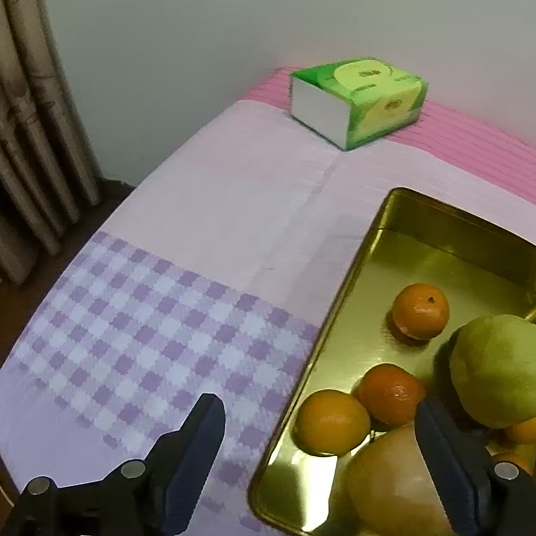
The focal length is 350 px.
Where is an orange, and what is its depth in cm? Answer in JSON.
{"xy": [390, 394], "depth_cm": 17.7}
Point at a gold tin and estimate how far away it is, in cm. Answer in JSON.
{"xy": [418, 238], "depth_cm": 27.1}
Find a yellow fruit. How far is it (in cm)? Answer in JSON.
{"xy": [331, 424], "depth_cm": 16.8}
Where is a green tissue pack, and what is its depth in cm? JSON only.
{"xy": [355, 100], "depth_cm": 28.2}
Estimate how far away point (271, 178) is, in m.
0.30
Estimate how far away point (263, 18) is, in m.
0.38
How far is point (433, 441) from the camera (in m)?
0.09
